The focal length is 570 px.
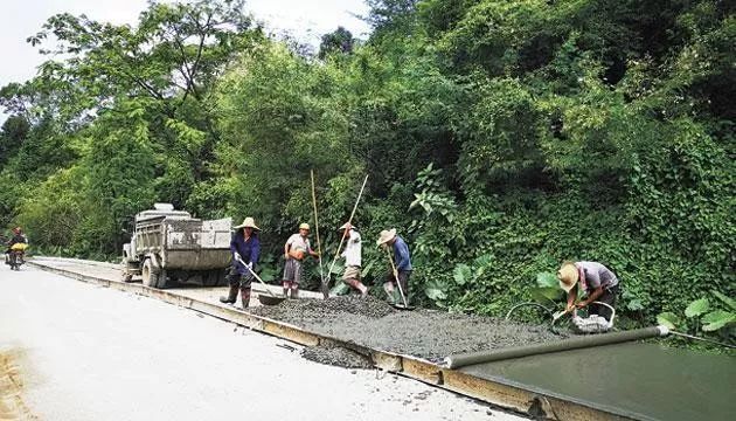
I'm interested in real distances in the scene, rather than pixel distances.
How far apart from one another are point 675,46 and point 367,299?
22.7ft

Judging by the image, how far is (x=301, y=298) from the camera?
10156 millimetres

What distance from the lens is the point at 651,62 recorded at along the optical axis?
922 centimetres

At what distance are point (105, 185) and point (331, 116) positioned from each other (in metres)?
13.7

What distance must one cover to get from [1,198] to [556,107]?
43644mm

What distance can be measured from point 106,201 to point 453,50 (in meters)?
17.3

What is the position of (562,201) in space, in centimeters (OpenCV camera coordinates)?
(323, -15, 952)

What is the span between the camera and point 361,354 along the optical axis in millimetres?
6484

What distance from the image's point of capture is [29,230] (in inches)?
1362

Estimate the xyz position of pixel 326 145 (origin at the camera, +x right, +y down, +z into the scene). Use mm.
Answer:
(-943, -1474, 13039)

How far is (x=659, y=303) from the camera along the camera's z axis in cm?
805

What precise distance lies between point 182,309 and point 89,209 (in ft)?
60.3

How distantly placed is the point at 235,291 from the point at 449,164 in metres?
5.08

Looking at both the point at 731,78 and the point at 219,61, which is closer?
the point at 731,78

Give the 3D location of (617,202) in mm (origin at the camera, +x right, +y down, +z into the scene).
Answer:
(3954, -120, 9094)

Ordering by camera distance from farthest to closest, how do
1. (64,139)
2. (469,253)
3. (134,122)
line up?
(64,139), (134,122), (469,253)

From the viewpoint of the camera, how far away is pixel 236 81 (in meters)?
15.7

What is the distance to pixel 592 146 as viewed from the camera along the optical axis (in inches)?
349

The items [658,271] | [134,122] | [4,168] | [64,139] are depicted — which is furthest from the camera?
[4,168]

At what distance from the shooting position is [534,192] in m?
10.1

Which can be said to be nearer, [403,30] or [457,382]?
[457,382]

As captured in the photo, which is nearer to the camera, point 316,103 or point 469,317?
point 469,317

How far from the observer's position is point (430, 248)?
35.1 ft
